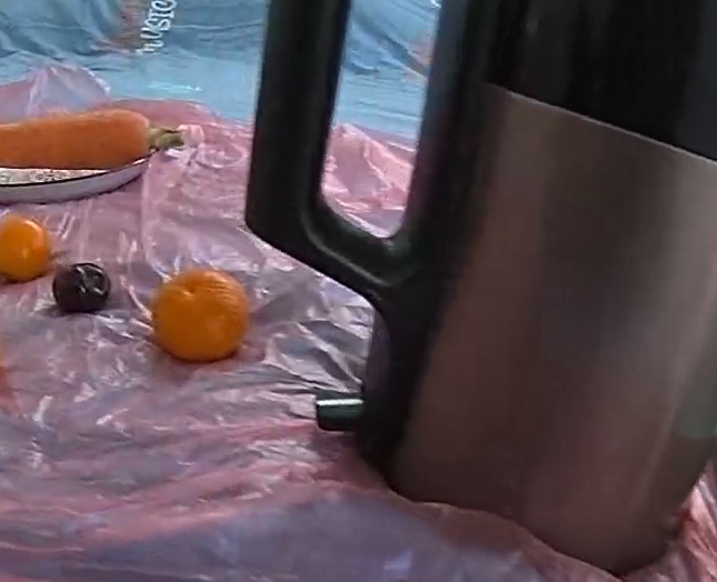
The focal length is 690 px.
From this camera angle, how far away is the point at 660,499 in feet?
0.739

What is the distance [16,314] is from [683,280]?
299 millimetres

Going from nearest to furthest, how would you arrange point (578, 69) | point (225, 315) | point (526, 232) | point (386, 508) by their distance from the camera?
point (578, 69) < point (526, 232) < point (386, 508) < point (225, 315)

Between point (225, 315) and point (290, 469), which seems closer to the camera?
point (290, 469)

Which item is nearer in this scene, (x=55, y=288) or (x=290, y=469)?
(x=290, y=469)

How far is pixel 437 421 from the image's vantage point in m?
0.239

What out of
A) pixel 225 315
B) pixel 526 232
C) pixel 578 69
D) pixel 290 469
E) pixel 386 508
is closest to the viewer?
pixel 578 69

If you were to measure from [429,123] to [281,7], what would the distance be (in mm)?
61

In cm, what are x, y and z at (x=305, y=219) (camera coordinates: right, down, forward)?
(-1.6, -2.3, 21.7)

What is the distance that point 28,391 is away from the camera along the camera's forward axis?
26.8 centimetres

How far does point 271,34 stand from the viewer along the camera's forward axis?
0.197 metres

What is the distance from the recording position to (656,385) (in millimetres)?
201

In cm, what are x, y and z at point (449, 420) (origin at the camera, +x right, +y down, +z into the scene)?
(3.2, 4.4, 23.4)

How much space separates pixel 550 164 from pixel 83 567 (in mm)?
185

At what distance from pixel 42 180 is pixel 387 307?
372 millimetres

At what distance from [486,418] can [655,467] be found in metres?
0.063

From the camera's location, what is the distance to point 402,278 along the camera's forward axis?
0.229 m

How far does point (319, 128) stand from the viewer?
0.676 ft

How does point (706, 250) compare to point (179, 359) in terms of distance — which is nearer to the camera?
point (706, 250)

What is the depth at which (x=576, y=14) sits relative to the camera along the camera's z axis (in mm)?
173

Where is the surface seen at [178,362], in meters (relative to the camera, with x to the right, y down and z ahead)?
(-0.081, 0.032, 0.302)

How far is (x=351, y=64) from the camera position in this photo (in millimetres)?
1101

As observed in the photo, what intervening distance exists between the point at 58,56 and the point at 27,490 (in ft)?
3.570
